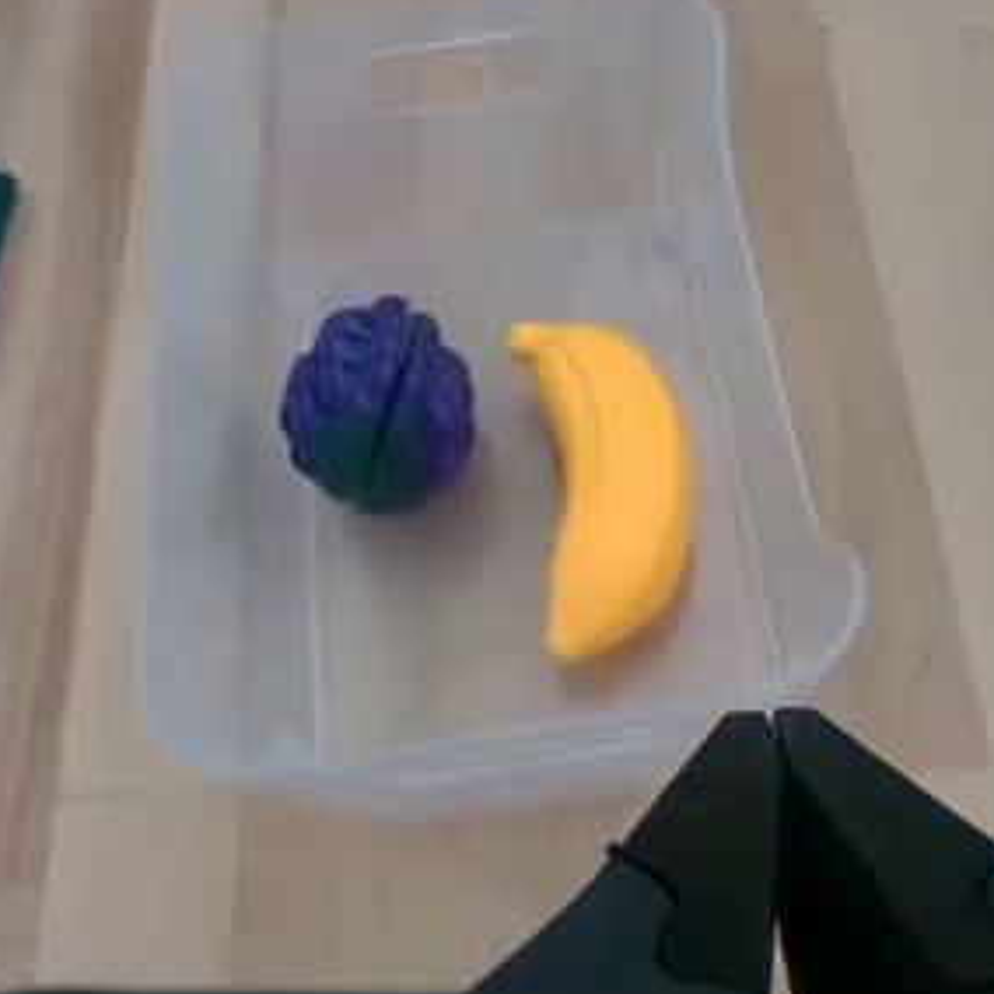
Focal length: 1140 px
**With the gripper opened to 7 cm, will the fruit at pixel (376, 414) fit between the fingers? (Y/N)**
Y

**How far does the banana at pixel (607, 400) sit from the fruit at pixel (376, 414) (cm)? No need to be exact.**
About 6 cm

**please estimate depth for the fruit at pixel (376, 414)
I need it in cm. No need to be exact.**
About 27 cm

